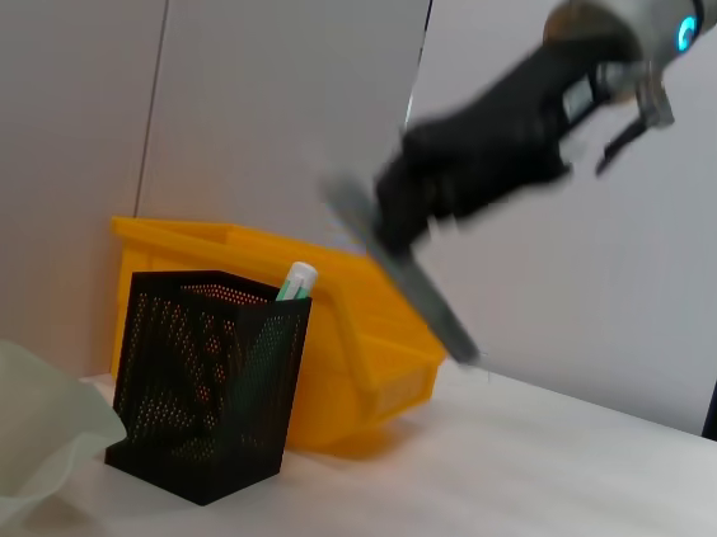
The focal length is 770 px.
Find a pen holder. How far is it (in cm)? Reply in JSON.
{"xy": [210, 368], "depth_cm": 40.0}
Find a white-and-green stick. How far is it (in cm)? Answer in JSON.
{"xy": [295, 281], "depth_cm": 44.1}
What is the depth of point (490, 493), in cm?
51.3
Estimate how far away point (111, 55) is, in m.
0.52
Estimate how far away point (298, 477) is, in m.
0.47
